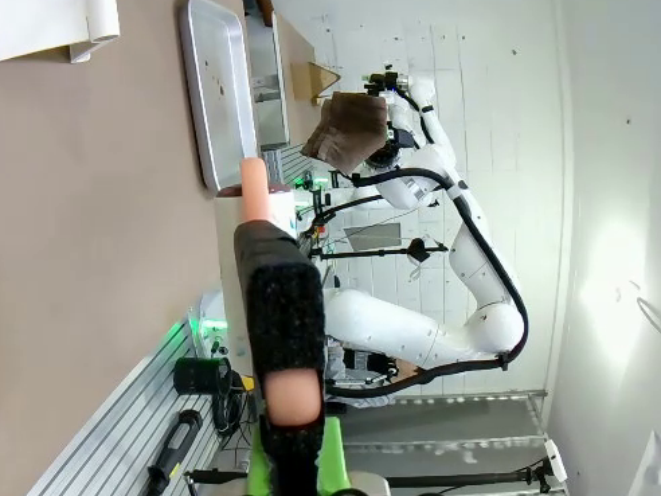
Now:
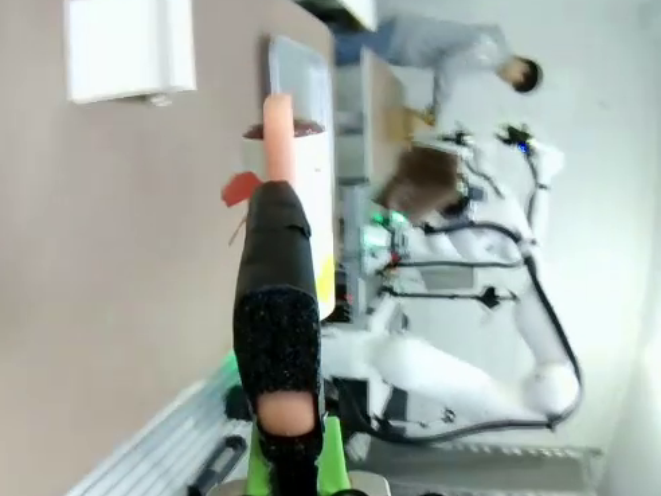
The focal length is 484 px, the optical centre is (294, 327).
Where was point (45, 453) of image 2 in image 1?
[3, 442]
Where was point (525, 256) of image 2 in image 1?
[456, 199]
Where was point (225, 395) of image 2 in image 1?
[172, 369]
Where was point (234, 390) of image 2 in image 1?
[183, 363]
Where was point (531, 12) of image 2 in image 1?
out of view
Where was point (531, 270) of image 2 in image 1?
[463, 213]
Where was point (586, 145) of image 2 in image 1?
[501, 93]
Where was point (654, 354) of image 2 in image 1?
[588, 289]
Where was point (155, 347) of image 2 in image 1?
[101, 317]
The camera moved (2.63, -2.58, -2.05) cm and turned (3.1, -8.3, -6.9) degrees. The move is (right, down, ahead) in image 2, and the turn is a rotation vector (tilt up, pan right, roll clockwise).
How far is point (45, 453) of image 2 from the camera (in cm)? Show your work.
In image 1: (3, 442)
Lens distortion: too large to triangulate
Depth: about 38.3 cm
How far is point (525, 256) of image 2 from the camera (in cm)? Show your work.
In image 1: (456, 199)
Lens distortion: too large to triangulate
Depth: about 104.5 cm
